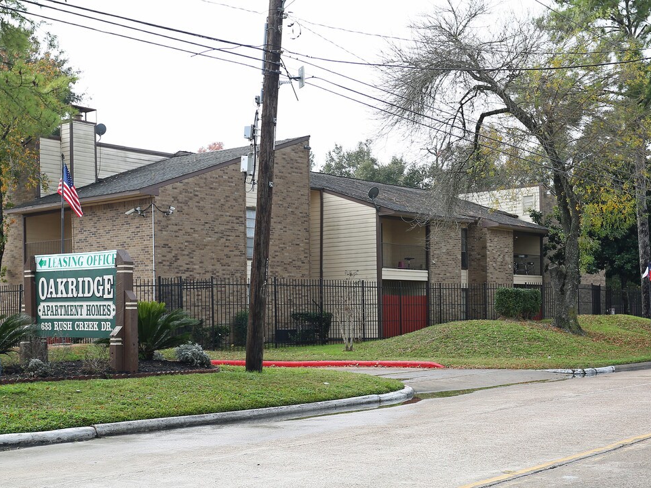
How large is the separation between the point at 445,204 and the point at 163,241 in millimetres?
9707

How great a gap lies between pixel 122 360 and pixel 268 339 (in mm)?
17123

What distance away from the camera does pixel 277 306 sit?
29680 mm

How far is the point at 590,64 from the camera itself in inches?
1057

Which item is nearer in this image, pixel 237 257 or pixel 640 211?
pixel 237 257

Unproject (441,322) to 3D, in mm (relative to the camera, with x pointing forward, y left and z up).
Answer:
(36017, -4878, -3318)

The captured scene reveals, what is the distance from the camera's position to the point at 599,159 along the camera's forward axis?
91.9ft

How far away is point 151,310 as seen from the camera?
54.8 feet

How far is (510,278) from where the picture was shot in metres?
41.6

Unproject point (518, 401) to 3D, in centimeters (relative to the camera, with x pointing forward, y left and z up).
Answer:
(1442, -323, -264)

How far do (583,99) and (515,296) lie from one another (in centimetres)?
793

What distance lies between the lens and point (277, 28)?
15.9m

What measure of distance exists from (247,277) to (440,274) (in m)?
9.89

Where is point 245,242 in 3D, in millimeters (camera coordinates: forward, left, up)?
(32170, 3012, 64)

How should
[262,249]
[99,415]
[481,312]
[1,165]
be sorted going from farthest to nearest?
[481,312], [1,165], [262,249], [99,415]

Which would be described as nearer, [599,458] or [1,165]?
[599,458]

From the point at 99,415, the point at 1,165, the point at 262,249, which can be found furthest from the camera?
the point at 1,165

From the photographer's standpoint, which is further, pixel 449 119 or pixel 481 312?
pixel 481 312

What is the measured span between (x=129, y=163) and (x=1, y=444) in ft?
92.1

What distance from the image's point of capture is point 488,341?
25967mm

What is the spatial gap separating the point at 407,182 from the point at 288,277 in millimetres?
41963

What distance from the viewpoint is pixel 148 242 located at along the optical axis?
28947mm

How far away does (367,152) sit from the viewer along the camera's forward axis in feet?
261
